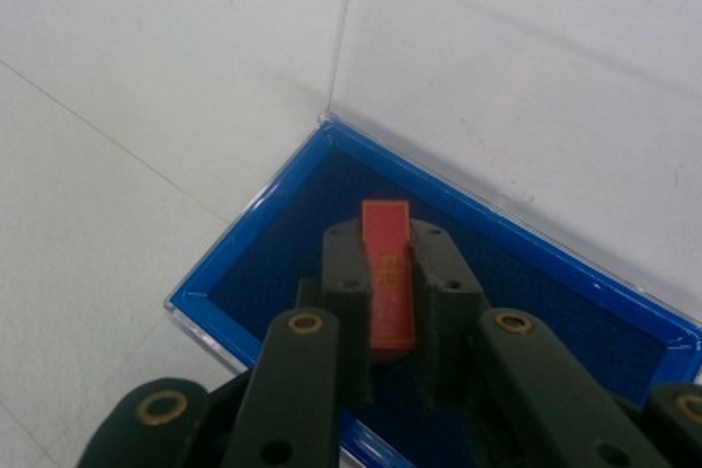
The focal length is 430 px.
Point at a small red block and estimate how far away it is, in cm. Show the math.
Location: (387, 272)
Edge pixels: (385, 199), (390, 353)
Size in the image = √((390 − 385)² + (353 − 199)²) = 154 px
Real size ≈ 3.6 cm
Distance from the camera = focal length × real size / size in the image = 430 × 3.6 / 154 = 10.1 cm
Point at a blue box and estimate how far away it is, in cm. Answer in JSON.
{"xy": [254, 258], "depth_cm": 13.4}
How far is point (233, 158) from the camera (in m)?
0.167
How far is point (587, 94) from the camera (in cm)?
16.7
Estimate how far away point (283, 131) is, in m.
0.170
